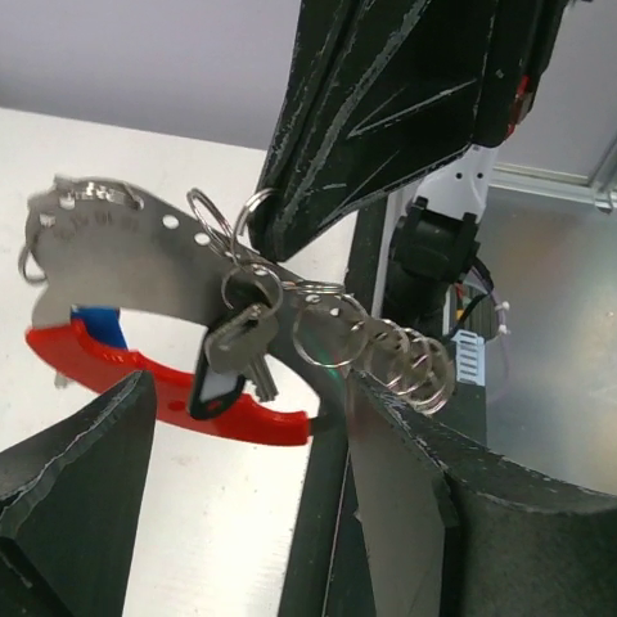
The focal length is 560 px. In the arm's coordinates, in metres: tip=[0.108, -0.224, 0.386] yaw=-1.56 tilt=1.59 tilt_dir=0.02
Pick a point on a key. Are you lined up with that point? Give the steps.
Key: pixel (241, 345)
Spot straight below the gripper: below the image
Offset right in the image ≈ -0.004 m
Offset up in the image ≈ 0.017 m
Image right, in the arm's axes = (cos(yaw), sin(yaw)) = (cos(-1.56), sin(-1.56)) = (0.011, -1.000)
Image up, in the arm's axes = (-sin(yaw), cos(yaw)) = (1.000, 0.011)
Move = offset right * image right + offset up * image up = -0.004 * (0.011, -1.000) + 0.017 * (1.000, 0.011) = (0.017, 0.004) m
New position = tip + move = (0.108, -0.224) + (0.017, 0.004) = (0.125, -0.220) m
Length of the move = sqrt(0.017^2 + 0.004^2) = 0.017 m
Lined up (within 0.02 m)? 0.017 < 0.02, so yes
